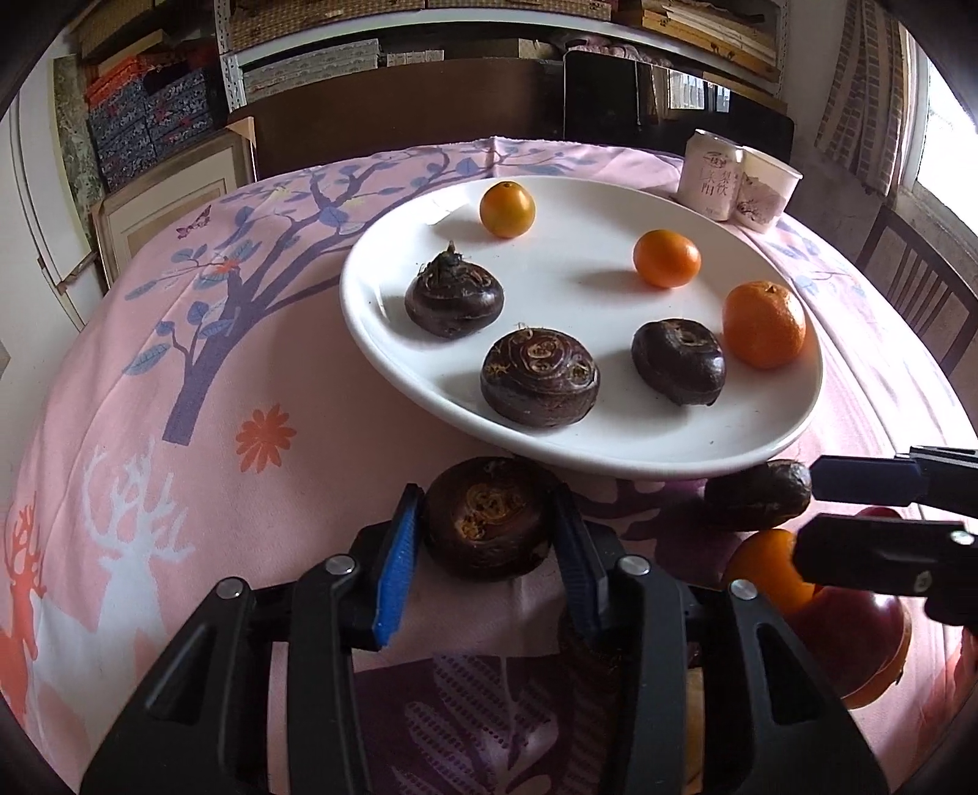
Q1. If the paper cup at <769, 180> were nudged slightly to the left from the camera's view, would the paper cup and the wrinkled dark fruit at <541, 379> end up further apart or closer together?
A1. Closer together

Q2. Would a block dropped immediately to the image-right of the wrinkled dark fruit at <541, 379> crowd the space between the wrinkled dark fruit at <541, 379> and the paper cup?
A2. Yes

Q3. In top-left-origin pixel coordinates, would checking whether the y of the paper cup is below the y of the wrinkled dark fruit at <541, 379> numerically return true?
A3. Yes

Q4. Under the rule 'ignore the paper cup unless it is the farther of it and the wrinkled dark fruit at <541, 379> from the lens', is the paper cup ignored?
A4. No

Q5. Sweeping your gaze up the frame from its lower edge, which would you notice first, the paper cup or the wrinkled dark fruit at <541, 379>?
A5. The wrinkled dark fruit

